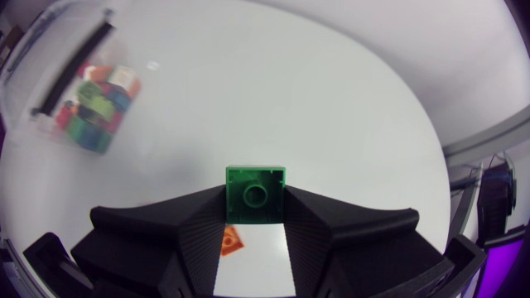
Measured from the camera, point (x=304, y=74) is 12 in away.
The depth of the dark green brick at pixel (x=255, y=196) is 4 in.
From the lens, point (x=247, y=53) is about 12 in away.
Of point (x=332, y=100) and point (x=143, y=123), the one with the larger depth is point (x=332, y=100).
